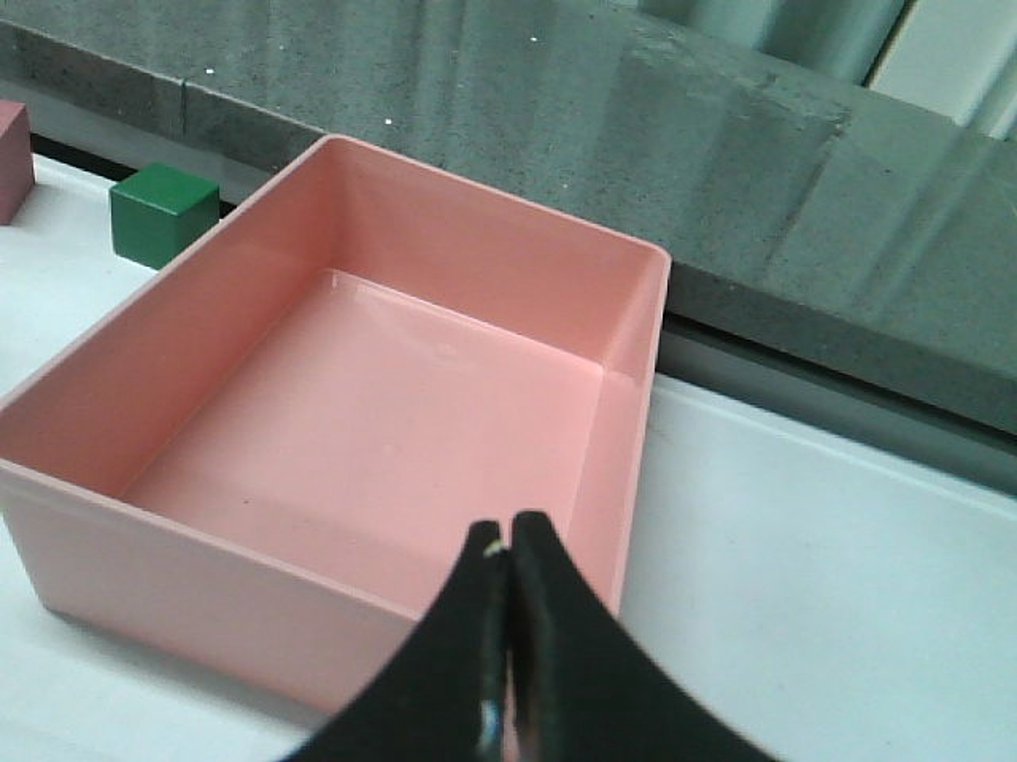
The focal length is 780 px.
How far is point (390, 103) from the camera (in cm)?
59.5
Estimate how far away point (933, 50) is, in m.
0.976
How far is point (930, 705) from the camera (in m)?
0.417
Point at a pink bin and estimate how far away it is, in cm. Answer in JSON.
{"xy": [193, 548], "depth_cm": 27.2}
